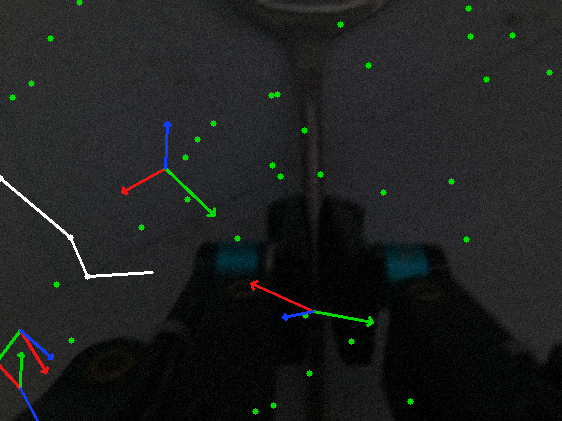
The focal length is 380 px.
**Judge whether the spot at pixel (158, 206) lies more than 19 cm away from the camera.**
no

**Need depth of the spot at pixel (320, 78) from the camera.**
about 13.0 cm

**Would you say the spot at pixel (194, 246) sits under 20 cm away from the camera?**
yes

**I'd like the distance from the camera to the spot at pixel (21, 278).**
about 11.8 cm

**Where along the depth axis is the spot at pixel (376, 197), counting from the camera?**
about 11.8 cm

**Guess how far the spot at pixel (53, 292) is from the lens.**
about 11.6 cm

